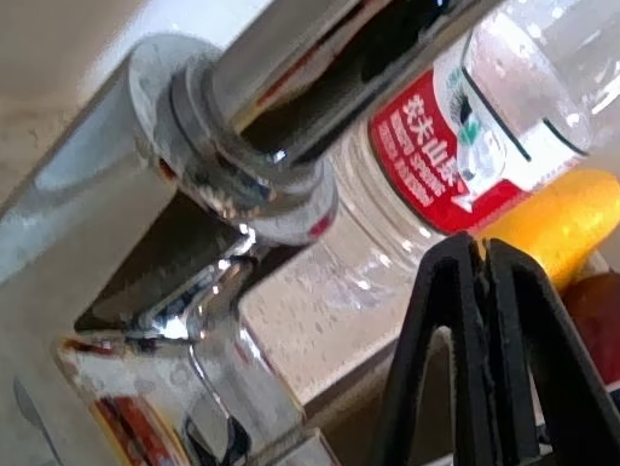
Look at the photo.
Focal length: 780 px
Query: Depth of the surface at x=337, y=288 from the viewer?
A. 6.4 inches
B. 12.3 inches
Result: B
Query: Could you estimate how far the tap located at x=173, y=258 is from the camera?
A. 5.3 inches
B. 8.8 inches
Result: A
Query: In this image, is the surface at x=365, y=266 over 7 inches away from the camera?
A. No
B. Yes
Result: B
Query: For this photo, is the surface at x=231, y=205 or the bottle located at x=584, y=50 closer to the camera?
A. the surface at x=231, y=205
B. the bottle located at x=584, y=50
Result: A
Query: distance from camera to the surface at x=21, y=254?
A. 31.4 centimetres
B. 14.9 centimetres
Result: B
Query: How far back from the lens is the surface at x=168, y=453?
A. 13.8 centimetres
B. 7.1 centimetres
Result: A
